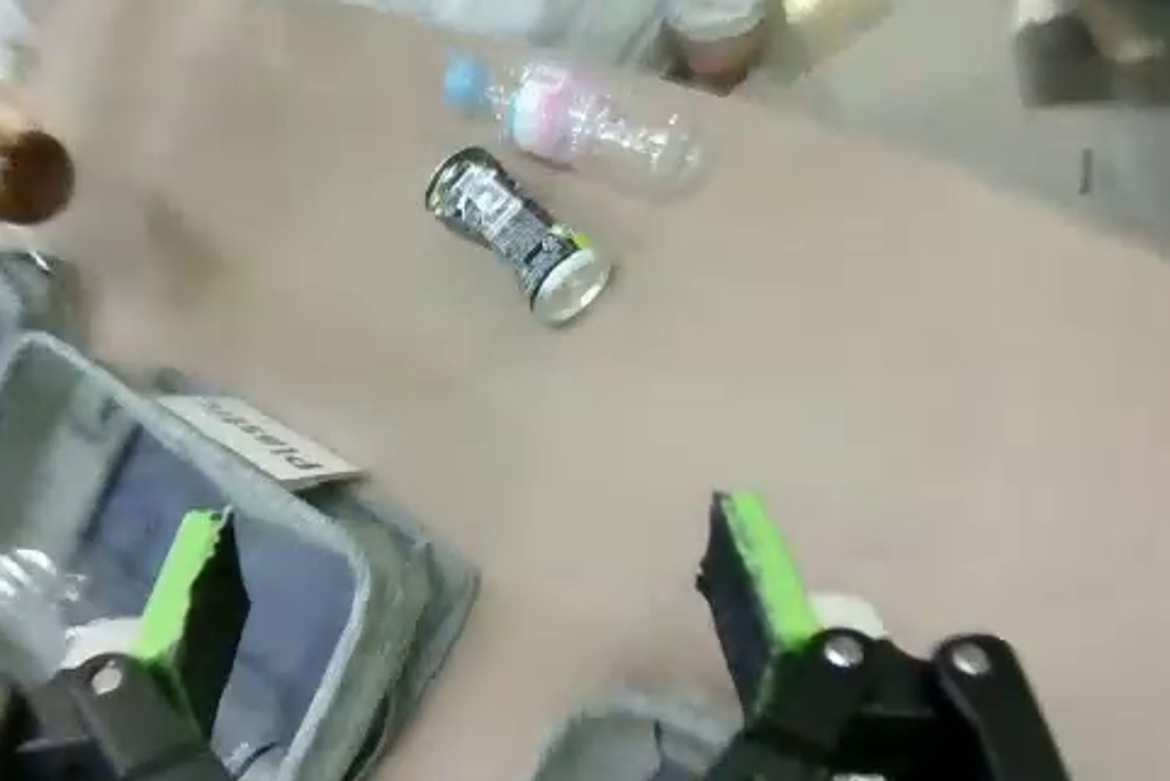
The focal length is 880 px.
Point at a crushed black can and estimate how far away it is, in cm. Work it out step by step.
Position in the image: (473, 195)
Edges: (445, 163), (588, 303)
Apparent span = √((588 - 445)² + (303 - 163)²) = 200 px
Actual span ≈ 11.4 cm
Depth = focal length × actual span / apparent span = 880 × 11.4 / 200 = 50.2 cm
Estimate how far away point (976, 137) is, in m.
1.299
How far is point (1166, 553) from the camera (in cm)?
31.4
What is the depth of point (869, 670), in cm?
9.0
